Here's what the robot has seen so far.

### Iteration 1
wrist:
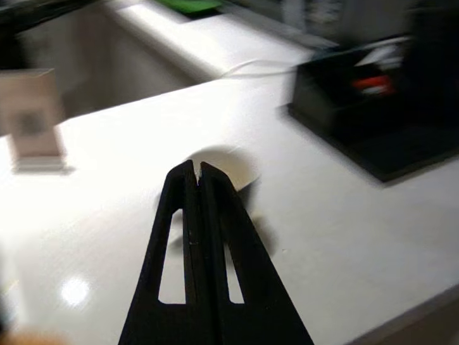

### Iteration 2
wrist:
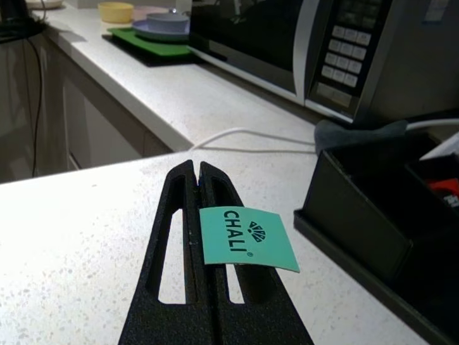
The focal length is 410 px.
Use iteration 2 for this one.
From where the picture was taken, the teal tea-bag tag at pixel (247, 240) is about 9 centimetres away.
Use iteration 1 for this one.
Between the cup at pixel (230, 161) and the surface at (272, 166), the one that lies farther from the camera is the surface at (272, 166).
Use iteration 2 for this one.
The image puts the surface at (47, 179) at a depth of 46 centimetres.
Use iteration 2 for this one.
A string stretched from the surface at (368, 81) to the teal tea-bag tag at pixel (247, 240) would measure 58 centimetres.
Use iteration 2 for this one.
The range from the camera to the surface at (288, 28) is 70 centimetres.
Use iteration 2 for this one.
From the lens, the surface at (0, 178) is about 149 centimetres away.
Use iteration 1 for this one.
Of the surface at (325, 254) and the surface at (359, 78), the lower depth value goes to the surface at (325, 254).
